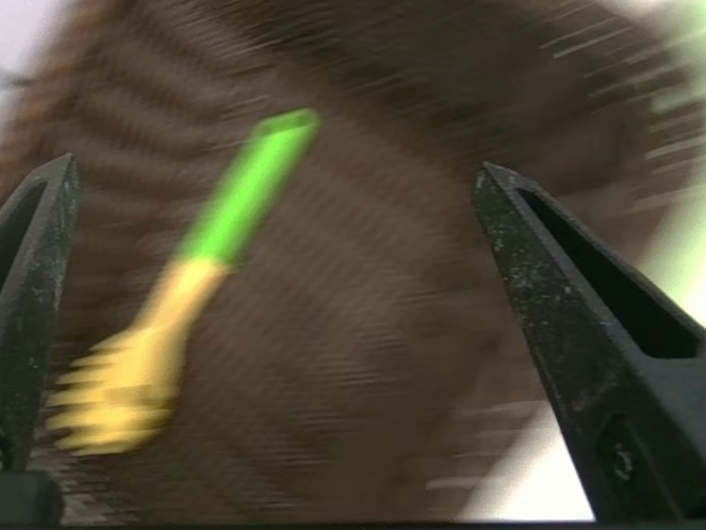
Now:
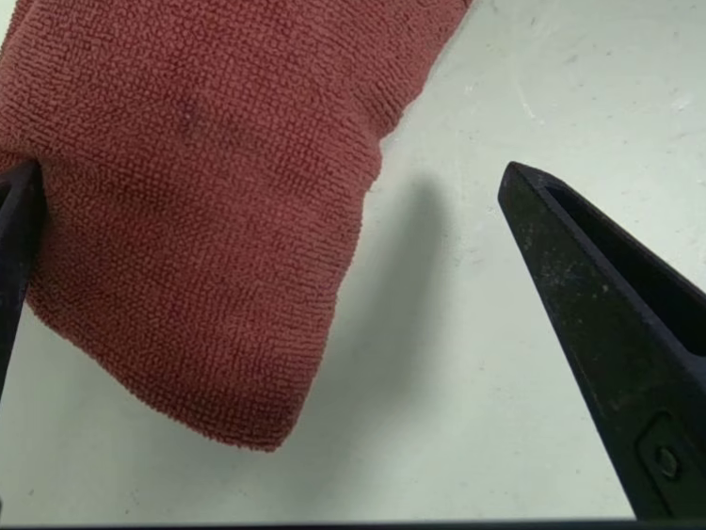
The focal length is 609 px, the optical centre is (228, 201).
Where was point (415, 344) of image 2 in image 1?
out of view
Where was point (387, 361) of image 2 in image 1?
out of view
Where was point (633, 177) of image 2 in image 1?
out of view
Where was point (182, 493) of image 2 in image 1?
out of view
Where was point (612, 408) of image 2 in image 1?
on the gripper
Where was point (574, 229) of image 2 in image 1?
on the gripper
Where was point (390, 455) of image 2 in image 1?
out of view
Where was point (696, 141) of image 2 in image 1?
out of view
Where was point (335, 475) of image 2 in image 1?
out of view
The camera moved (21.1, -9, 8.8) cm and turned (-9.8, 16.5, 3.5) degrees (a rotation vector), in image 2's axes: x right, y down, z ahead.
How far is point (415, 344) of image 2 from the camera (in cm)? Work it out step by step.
In image 1: out of view, so can't triangulate
Estimated depth ≈ 15.2 cm
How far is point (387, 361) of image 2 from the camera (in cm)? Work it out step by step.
In image 1: out of view, so can't triangulate
Estimated depth ≈ 15.4 cm
